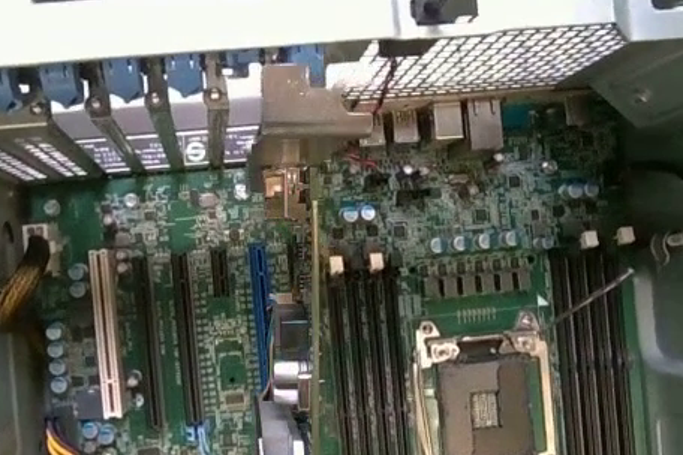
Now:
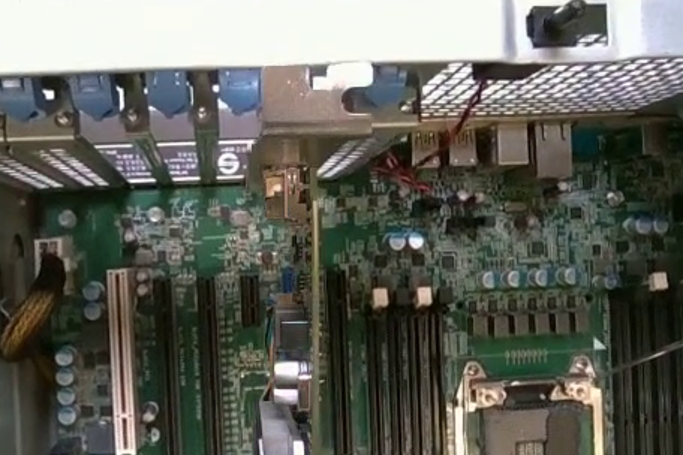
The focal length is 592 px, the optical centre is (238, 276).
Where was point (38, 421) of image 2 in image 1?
[33, 391]
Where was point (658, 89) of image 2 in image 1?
[565, 62]
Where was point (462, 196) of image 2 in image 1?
[407, 171]
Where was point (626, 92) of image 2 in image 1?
[537, 67]
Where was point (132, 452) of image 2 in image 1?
[118, 415]
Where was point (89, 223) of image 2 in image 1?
[71, 211]
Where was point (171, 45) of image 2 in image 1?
[117, 38]
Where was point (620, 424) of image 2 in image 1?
[565, 373]
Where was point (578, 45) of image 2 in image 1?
[456, 22]
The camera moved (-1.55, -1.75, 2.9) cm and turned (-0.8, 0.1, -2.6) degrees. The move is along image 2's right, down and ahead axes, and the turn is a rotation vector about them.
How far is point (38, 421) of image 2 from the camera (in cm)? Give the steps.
Same point in image 1: (33, 391)
Lens distortion: small
Corrected for the turn = (33, 391) rotated by (0.8, -0.1, 2.6) degrees = (28, 373)
Disparity in y = 373 - 421 = -48 px
Pixels from centre = 373 - 276 = 97 px
Depth = (focal length * move down - pixels from centre * move ahead) / disparity = (592 * (-1.75) - 97 * 2.9) / (-48) = (-1036 - 281.3) / (-48) = -1317.3 / (-48) = 27.4 cm
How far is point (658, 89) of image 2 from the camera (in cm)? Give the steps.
Same point in image 1: (565, 62)
Lens distortion: small
Corrected for the turn = (565, 62) rotated by (0.8, -0.1, 2.6) degrees = (575, 68)
Disparity in x = 575 - 658 = -83 px
Pixels from centre = 575 - 238 = 337 px
Depth = (focal length * move right - pixels from centre * move ahead) / disparity = (592 * (-1.55) - 337 * 2.9) / (-83) = (-917.6 - 977.3) / (-83) = -1894.9 / (-83) = 22.8 cm
